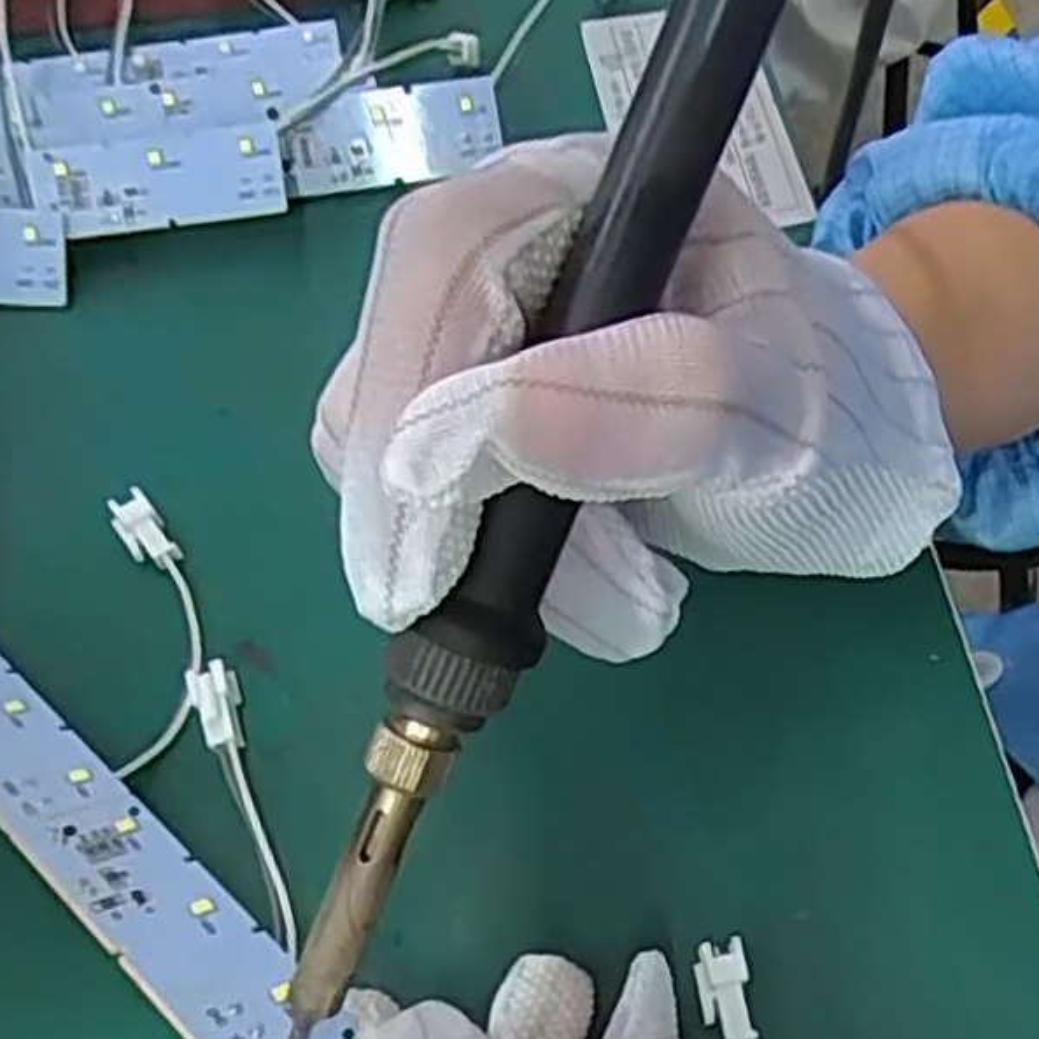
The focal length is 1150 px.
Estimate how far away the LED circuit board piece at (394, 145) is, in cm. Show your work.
Endpoints: (283, 155), (500, 120)
Physical size ≈ 6.1 cm
Size in the image = √((500 − 283)² + (155 − 120)²) = 220 px
Distance = focal length × physical size / size in the image = 1150 × 6.1 / 220 = 31.9 cm
